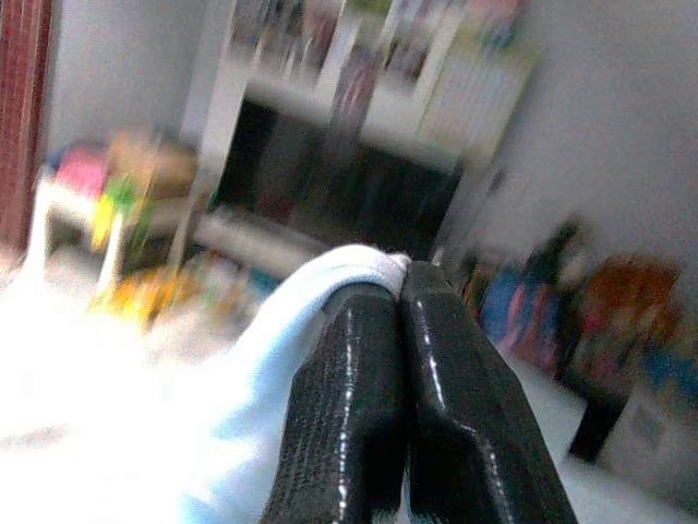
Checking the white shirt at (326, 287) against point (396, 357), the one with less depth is point (396, 357).
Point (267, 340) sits ten centimetres from the camera.
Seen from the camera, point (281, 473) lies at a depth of six centimetres.
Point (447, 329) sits seven centimetres from the camera.
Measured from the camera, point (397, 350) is seven centimetres away.
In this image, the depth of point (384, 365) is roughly six centimetres.
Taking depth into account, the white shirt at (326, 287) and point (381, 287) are one centimetre apart.
